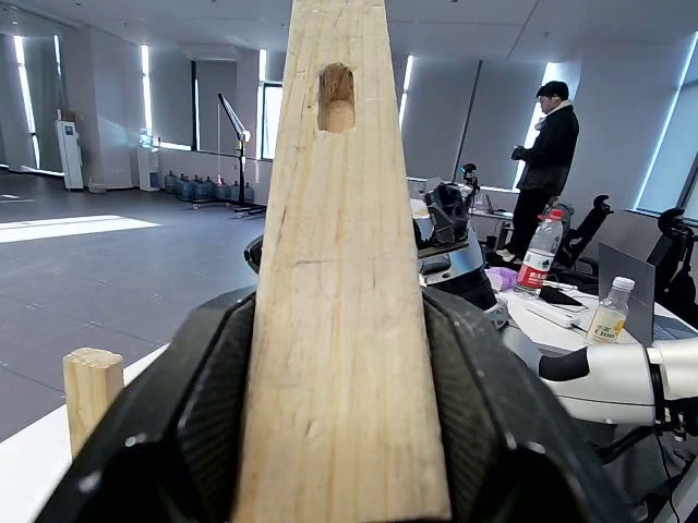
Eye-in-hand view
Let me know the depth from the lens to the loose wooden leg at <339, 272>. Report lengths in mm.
Depth: 84 mm.
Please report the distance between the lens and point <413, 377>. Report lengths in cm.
Close to 7.1 cm.
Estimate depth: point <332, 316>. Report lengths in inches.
Looks like 3.1 in.
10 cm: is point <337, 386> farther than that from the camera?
no
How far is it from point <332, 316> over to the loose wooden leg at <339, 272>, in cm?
1.2 cm or so.
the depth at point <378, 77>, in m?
Close to 0.112 m.
